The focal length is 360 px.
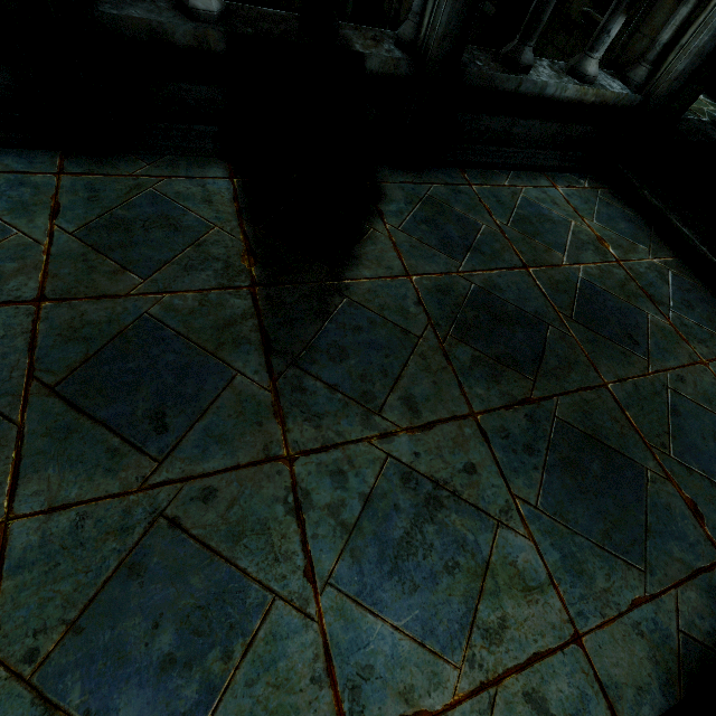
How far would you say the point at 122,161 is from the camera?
3.21 meters

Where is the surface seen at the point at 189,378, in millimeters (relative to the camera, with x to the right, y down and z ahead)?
(-1081, 133, 2299)

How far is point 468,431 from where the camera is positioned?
254 cm

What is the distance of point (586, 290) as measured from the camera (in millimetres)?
3723

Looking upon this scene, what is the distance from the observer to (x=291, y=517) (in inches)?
79.1

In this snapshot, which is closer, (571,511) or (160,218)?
(571,511)

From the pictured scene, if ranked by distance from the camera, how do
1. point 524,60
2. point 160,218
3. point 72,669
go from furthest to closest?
point 524,60
point 160,218
point 72,669

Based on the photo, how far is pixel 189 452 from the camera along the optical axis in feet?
6.79

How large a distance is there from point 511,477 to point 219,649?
193 cm

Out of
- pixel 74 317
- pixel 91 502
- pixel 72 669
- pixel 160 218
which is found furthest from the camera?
pixel 160 218

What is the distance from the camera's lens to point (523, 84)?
3.84 metres

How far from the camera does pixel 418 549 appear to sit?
6.78 ft

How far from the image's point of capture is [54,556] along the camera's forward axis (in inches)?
67.0

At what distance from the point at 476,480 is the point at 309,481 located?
1097 millimetres

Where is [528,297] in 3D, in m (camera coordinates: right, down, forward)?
(1.65, -0.59, 3.46)

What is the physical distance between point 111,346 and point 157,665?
68.8 inches

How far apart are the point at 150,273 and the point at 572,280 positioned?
13.0ft

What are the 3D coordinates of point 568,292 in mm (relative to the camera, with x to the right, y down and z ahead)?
(2142, -665, 3637)

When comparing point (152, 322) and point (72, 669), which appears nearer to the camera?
point (72, 669)

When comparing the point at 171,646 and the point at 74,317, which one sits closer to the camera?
the point at 171,646

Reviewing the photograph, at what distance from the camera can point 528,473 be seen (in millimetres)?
2475

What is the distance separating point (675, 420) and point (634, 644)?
185 centimetres

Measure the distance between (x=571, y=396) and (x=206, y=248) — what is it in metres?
3.20
